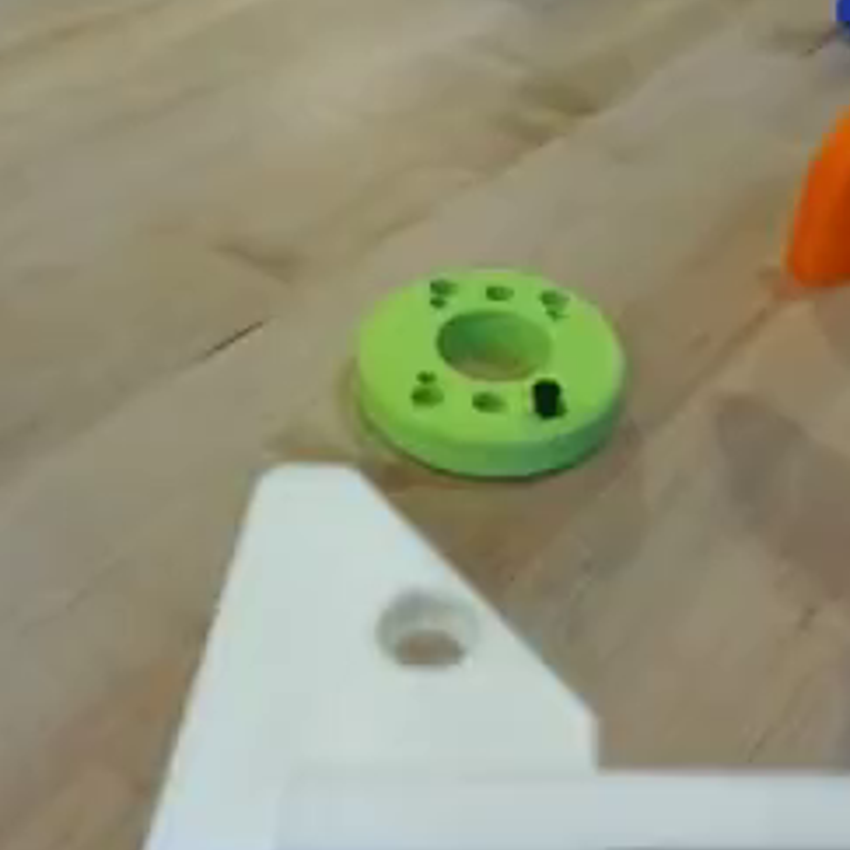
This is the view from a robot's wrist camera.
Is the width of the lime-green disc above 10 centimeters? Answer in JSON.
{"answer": false}
